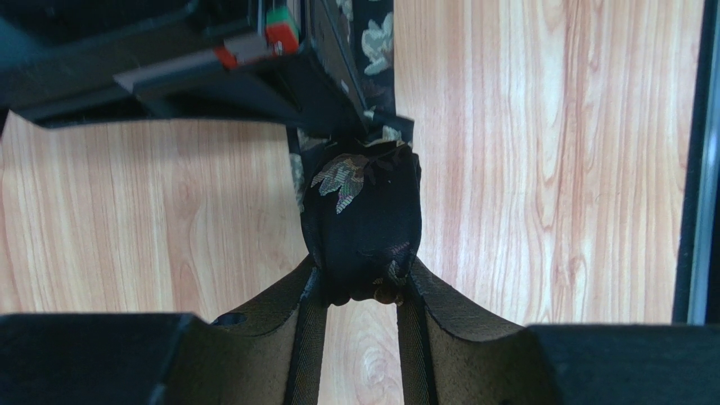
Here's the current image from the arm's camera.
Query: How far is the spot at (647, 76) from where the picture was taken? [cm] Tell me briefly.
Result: The spot at (647, 76) lies at roughly 18.4 cm from the camera.
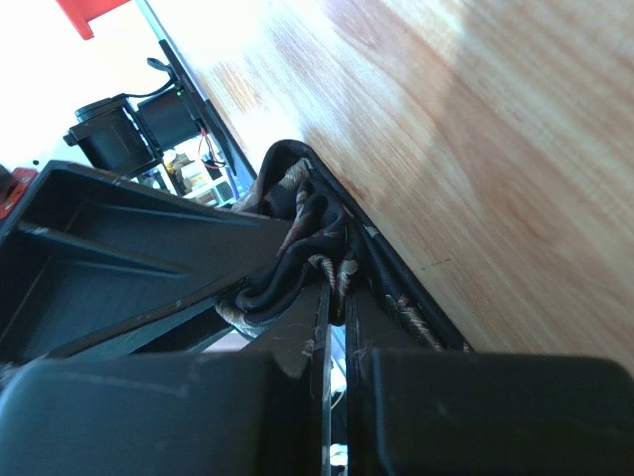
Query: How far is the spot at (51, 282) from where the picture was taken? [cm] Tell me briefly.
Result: The spot at (51, 282) lies at roughly 13.0 cm from the camera.
